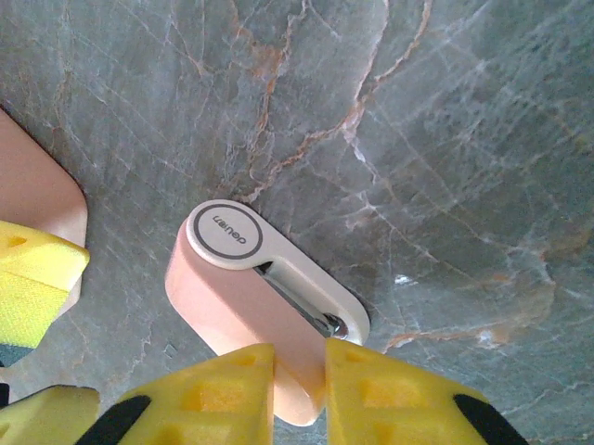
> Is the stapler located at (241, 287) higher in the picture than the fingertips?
yes
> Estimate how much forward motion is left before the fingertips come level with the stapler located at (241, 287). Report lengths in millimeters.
roughly 12 millimeters
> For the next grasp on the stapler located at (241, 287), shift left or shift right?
left
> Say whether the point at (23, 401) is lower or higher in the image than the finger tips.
lower
